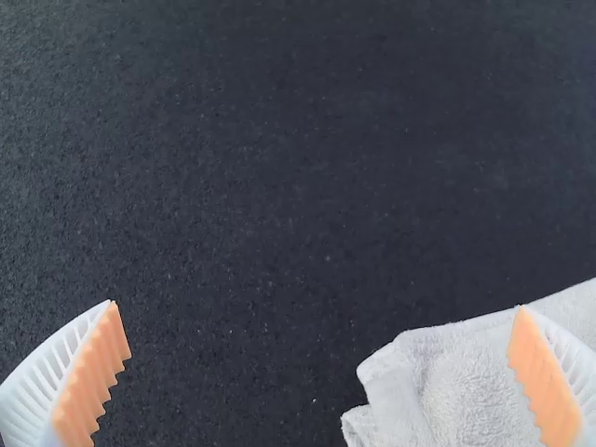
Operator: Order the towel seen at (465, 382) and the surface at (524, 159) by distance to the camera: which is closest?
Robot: The towel seen at (465, 382).
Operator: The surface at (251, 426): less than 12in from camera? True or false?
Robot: True.
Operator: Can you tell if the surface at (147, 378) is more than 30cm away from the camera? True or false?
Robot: False.
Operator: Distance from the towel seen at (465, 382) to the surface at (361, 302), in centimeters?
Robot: 5.9cm.
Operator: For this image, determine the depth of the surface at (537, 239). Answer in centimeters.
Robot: 25.3cm.
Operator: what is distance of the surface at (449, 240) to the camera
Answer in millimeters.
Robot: 246mm.
